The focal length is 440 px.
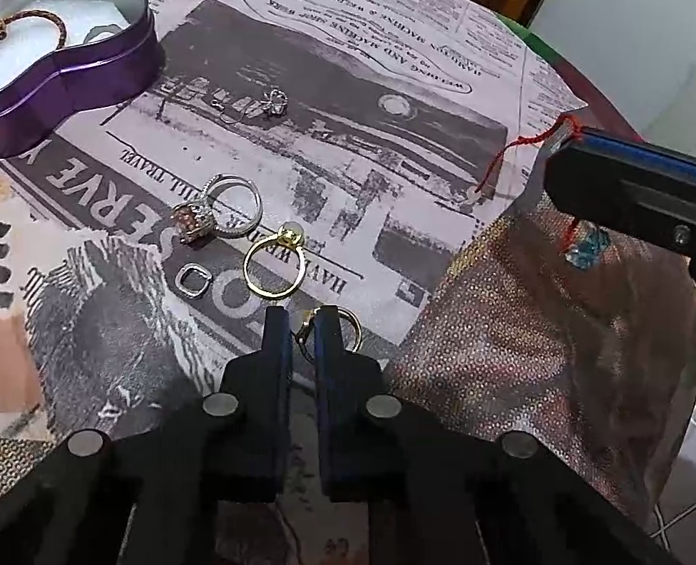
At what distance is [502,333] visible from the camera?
13.6 centimetres

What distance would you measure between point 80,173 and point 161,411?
95 mm

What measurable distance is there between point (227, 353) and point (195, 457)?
2.14 inches

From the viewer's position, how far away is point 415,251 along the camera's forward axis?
5.66 inches

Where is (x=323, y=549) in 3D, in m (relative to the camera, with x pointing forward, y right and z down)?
(0.100, -0.004, 0.071)

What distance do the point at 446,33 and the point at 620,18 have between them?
94.5cm

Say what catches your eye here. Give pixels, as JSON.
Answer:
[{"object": "small gold ring", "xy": [359, 331]}, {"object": "beaded bangle", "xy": [18, 33]}]

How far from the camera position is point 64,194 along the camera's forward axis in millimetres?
133

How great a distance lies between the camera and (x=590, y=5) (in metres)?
0.817

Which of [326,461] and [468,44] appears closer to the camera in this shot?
[326,461]

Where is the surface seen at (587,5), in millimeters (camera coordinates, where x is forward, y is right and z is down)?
(822, 635, -657)

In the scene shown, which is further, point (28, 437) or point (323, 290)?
point (323, 290)

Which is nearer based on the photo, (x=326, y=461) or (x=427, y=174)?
(x=326, y=461)

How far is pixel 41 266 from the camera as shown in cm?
12.0

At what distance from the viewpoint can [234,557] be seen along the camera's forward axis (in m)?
0.094

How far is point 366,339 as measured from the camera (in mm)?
131

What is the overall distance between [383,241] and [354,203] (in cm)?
1.7

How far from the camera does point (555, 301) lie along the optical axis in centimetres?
14.6
